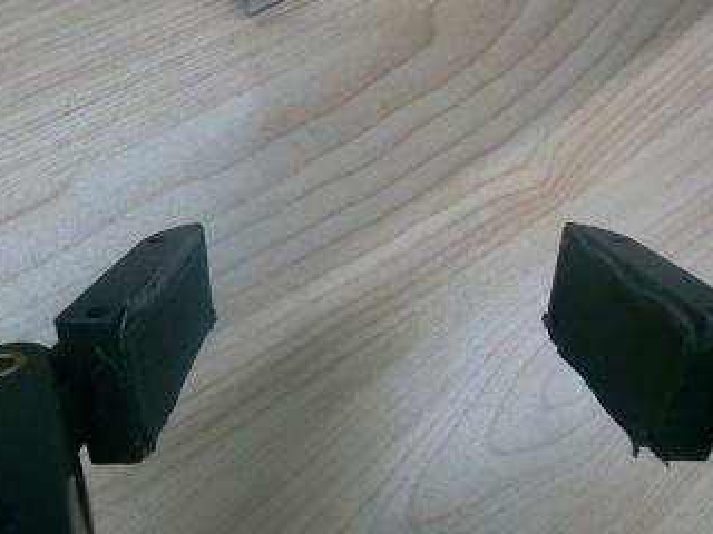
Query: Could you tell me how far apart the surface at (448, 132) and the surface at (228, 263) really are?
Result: The surface at (448, 132) and the surface at (228, 263) sit about 0.083 m from each other.
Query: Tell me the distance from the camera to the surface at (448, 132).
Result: Along the camera's viewing axis, the surface at (448, 132) is 0.161 m out.
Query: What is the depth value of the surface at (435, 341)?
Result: The photo places the surface at (435, 341) at a depth of 0.143 m.
